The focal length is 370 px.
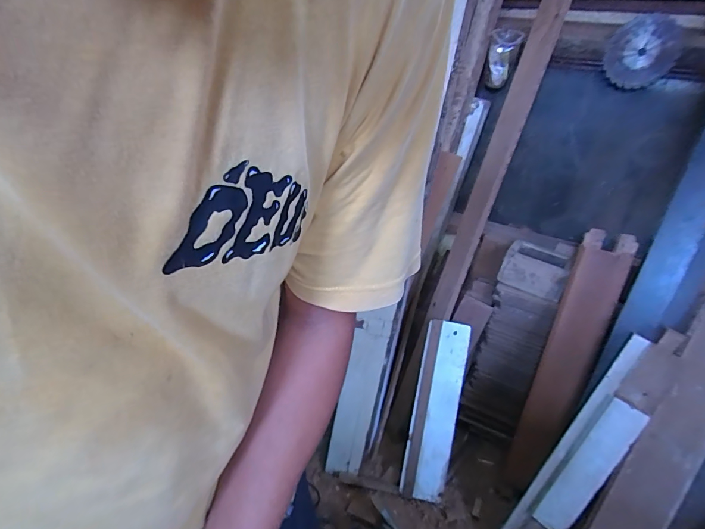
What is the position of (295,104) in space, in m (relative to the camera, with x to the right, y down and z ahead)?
(-0.026, -0.073, 0.176)

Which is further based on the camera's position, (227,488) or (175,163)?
(227,488)

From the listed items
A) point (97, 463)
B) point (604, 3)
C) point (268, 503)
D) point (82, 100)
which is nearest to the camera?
point (82, 100)

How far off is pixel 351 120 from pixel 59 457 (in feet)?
0.764

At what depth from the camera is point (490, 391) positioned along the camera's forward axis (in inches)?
53.27

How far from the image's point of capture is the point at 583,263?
110.6 centimetres

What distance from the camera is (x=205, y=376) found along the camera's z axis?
9.29 inches

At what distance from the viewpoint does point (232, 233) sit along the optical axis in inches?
7.19

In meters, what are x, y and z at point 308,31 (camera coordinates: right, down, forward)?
(-0.019, -0.102, 0.169)

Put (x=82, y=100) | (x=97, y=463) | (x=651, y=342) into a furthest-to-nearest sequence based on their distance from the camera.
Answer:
1. (x=651, y=342)
2. (x=97, y=463)
3. (x=82, y=100)

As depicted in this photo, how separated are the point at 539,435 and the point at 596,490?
311mm

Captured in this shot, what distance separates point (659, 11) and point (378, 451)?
157.8 cm

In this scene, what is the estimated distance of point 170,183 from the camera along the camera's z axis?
0.154 metres

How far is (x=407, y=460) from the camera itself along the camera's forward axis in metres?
1.216

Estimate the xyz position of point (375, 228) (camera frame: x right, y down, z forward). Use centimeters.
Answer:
(1.7, -2.6, 27.4)

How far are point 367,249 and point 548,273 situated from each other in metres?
1.069

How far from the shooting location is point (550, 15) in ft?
3.528

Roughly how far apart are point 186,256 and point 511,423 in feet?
4.700

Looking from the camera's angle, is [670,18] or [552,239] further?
[552,239]

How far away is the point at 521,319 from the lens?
1201 mm

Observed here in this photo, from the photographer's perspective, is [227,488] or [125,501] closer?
[125,501]

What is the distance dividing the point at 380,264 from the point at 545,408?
118.3 cm

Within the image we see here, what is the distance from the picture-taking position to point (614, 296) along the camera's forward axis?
3.327 feet
